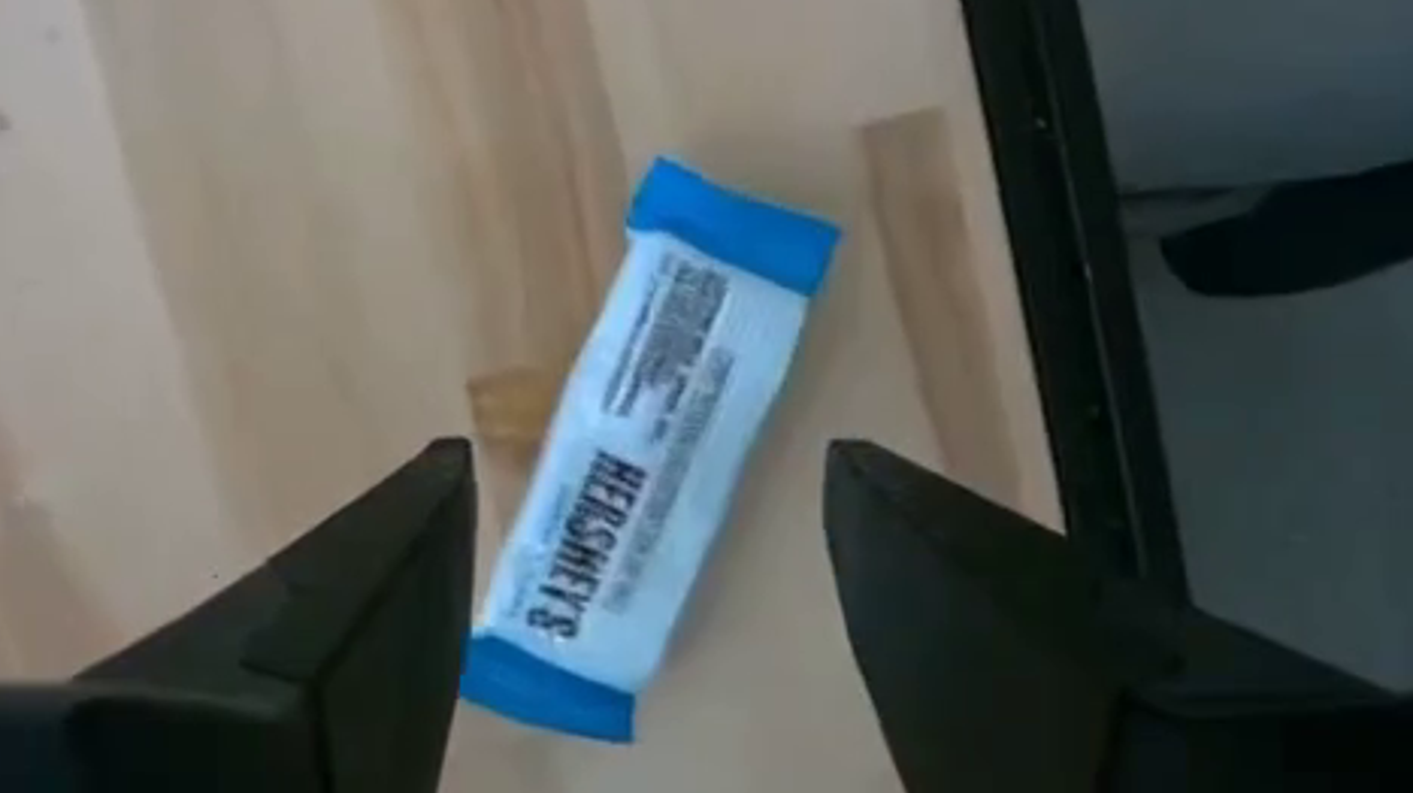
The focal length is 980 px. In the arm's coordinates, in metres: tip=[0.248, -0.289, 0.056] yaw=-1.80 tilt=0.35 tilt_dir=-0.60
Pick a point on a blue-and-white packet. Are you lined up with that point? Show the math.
Blue-and-white packet: at (652, 491)
Spot straight below the gripper: (595, 425)
Error right in the picture ≈ 0.009 m
Error up in the picture ≈ -0.010 m
Picture right, in the arm's axes = (cos(yaw), sin(yaw)) = (cos(-1.80), sin(-1.80)) = (-0.227, -0.974)
Picture up, in the arm's axes = (-sin(yaw), cos(yaw)) = (0.974, -0.227)
Move = error right · picture right + error up · picture up = 0.009 · (-0.227, -0.974) + (-0.010) · (0.974, -0.227) = (-0.012, -0.006) m
New position = tip + move = (0.248, -0.289) + (-0.012, -0.006) = (0.236, -0.295) m
Distance to move = √((-0.012)² + (-0.006)²) = 0.013 m
Lined up (within 0.02 m)? 0.013 < 0.02, so yes
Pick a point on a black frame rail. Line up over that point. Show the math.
Black frame rail: at (1036, 210)
Spot straight below the gripper: (595, 425)
Error right in the picture ≈ 0.078 m
Error up in the picture ≈ 0.035 m
Picture right, in the arm's axes = (cos(yaw), sin(yaw)) = (cos(-1.80), sin(-1.80)) = (-0.227, -0.974)
Picture up, in the arm's axes = (-sin(yaw), cos(yaw)) = (0.974, -0.227)
Move = error right · picture right + error up · picture up = 0.078 · (-0.227, -0.974) + 0.035 · (0.974, -0.227) = (0.016, -0.084) m
New position = tip + move = (0.248, -0.289) + (0.016, -0.084) = (0.264, -0.373) m
Distance to move = √(0.016² + (-0.084)²) = 0.086 m
Lined up before the move (within 0.02 m)? 0.086 ≥ 0.02, so no
